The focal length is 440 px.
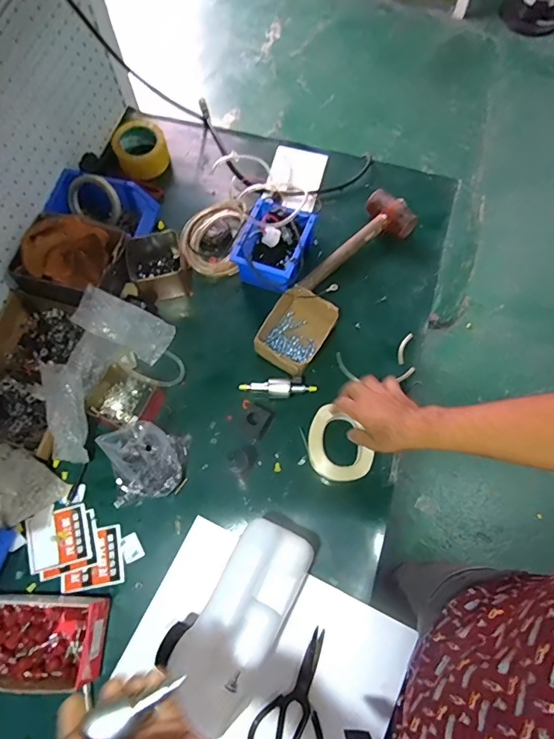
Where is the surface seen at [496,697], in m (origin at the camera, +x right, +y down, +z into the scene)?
(0.154, 0.230, 0.287)

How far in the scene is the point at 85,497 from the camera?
2.350ft

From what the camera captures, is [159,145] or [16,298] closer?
[16,298]

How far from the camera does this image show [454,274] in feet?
5.663

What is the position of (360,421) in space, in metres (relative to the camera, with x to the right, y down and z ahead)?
(0.120, 0.077, 0.623)

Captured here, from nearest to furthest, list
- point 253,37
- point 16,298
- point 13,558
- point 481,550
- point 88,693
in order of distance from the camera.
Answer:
point 88,693 → point 13,558 → point 16,298 → point 481,550 → point 253,37

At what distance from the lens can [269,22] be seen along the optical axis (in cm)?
194.7

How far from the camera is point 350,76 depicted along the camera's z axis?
187.1 cm

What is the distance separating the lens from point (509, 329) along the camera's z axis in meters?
1.687

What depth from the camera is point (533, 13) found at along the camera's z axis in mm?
2198

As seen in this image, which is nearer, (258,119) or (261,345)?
(261,345)

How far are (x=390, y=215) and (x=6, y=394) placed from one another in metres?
0.776

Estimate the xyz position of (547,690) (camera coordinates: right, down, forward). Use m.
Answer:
(0.151, 0.179, 0.229)

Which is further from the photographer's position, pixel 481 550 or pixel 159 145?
pixel 481 550

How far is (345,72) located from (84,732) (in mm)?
2158

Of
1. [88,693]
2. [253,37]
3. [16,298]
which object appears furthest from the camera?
[253,37]

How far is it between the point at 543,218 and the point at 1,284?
1.937 meters

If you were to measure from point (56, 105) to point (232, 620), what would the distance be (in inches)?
35.42

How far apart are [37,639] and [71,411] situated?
1.123 ft

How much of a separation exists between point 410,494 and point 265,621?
95.6 centimetres

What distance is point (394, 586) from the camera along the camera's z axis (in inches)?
33.74

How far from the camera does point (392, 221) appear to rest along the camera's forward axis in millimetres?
873

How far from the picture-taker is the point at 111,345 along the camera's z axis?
31.21 inches
